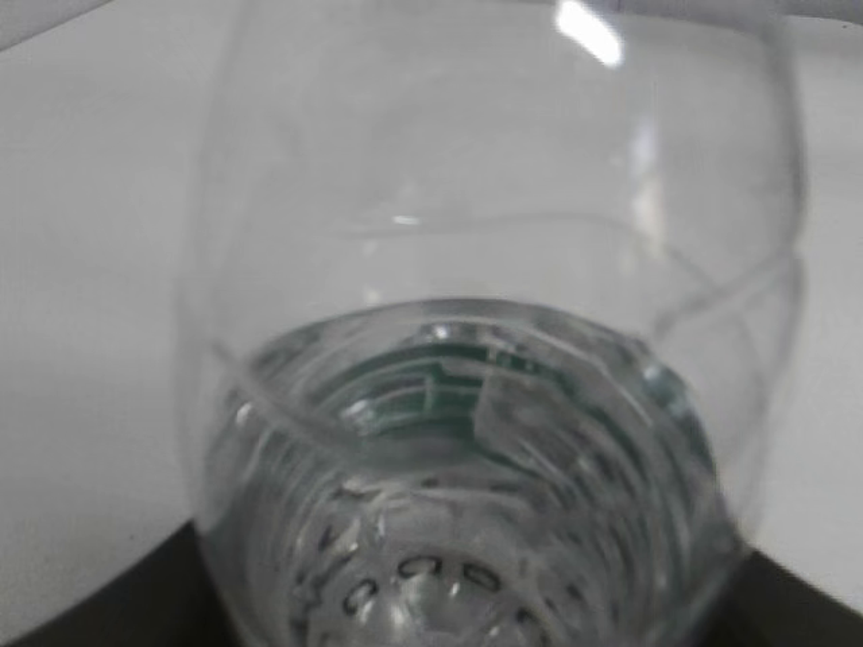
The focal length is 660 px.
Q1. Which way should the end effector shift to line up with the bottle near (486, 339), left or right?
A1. My answer: right.

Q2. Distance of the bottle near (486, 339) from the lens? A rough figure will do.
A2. Roughly 21cm from the viewpoint.

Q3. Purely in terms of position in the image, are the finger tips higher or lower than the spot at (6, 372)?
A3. The finger tips are lower in the image.

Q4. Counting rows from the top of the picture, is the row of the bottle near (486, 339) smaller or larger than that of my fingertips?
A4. The row number is smaller for the bottle near (486, 339).

